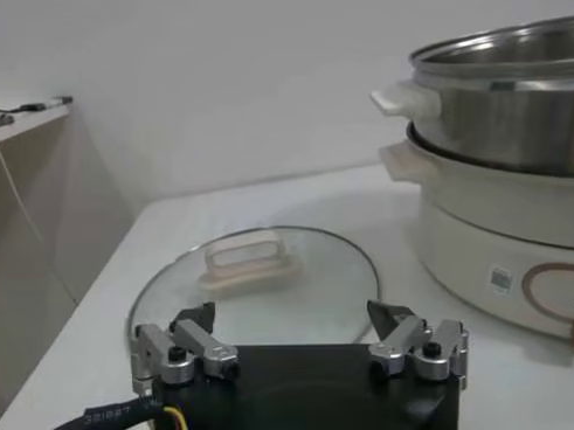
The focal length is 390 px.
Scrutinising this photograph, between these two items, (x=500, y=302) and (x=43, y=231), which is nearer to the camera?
(x=500, y=302)

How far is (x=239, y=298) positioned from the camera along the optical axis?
1.397 feet

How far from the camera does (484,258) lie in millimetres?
317

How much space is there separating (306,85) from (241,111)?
0.124 metres

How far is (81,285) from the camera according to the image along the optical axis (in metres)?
0.835

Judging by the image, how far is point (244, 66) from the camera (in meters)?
0.653

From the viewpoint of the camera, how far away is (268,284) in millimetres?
440

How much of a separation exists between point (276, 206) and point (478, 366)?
39.9 centimetres

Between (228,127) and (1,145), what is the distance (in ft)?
1.390

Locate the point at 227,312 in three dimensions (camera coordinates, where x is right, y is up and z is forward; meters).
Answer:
(-0.064, -0.105, 0.410)

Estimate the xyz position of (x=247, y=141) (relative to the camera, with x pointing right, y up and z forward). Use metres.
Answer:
(-0.074, 0.135, 0.711)

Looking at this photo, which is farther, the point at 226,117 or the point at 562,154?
the point at 226,117

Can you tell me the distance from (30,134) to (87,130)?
10.5 cm

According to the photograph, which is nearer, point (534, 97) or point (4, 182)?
point (534, 97)

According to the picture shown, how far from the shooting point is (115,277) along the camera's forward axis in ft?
1.670

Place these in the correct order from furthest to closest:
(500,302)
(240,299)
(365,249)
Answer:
(365,249) > (240,299) > (500,302)

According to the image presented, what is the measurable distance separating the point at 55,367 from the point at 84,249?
475mm

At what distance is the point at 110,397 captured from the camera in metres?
0.329

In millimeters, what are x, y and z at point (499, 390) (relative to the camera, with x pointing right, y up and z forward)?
(155, -128, 282)

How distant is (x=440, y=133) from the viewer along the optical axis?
1.043 ft

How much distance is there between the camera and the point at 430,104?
308 millimetres

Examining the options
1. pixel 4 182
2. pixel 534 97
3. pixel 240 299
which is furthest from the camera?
pixel 4 182

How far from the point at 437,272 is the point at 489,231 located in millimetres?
87
